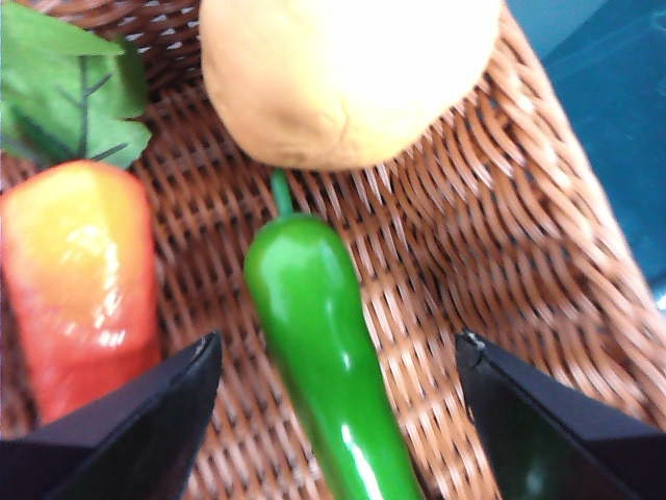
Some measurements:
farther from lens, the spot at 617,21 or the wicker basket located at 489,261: spot at 617,21
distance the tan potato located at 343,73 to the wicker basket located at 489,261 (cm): 7.5
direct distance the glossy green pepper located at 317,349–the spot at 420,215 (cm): 6.3
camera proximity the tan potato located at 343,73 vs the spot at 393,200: tan potato located at 343,73
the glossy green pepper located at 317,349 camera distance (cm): 13.2
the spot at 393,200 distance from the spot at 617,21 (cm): 12.2
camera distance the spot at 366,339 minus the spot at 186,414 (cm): 3.5
